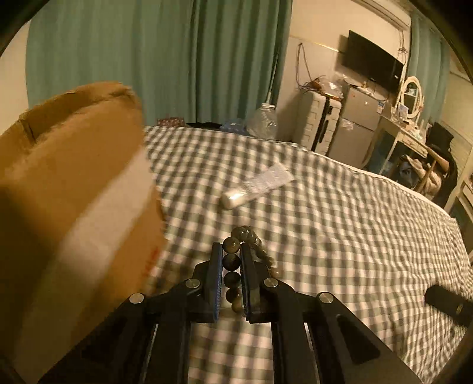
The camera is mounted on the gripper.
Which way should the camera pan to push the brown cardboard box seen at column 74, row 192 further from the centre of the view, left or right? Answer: right
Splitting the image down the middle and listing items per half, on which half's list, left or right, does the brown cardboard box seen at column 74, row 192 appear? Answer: left
